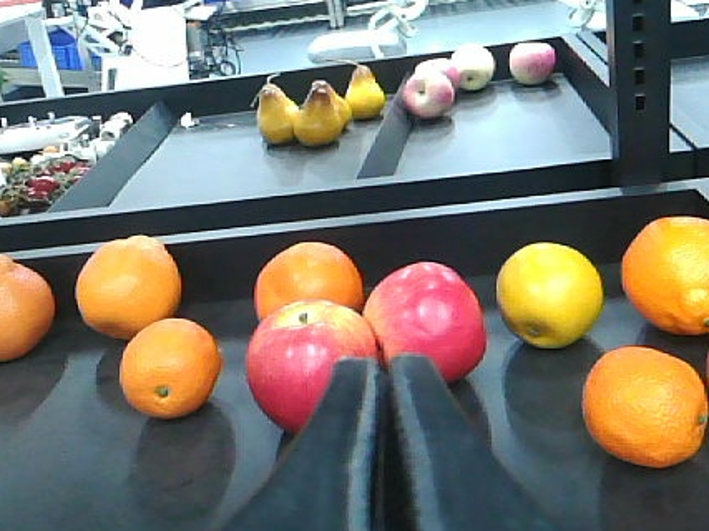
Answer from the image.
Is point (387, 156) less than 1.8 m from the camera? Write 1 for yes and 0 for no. 1
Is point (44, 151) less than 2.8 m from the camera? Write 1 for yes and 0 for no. 1
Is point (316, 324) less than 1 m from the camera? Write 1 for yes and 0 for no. 1
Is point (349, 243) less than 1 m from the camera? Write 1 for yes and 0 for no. 1
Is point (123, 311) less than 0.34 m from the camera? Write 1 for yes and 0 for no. 0
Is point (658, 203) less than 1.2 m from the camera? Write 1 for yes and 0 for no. 1
